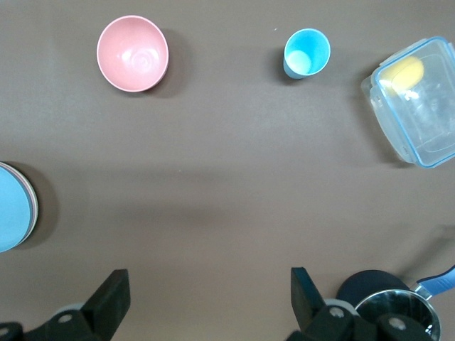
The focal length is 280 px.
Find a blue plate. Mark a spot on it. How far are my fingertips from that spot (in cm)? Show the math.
Where the fingertips would meet: pixel (211, 271), depth ≈ 16.4 cm
Blue plate: pixel (11, 207), depth ≈ 59.5 cm
Ahead = object depth − fingertip depth = 59.5 − 16.4 = 43.1 cm
Right of the fingertips ≈ -46.4 cm
Down from the fingertips ≈ 1.8 cm
Total distance = √(ahead² + right² + down²) = √(43.1² + (-46.4)² + 1.8²) = 63.4 cm
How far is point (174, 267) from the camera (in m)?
0.612
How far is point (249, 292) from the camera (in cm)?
61.1
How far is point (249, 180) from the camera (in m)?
0.579
